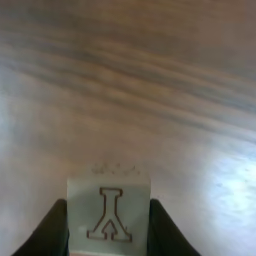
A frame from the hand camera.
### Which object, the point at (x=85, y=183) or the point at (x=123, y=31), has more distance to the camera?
the point at (x=123, y=31)

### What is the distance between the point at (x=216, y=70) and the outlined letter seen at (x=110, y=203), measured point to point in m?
0.109 m

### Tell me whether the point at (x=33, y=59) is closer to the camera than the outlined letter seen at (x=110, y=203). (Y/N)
N

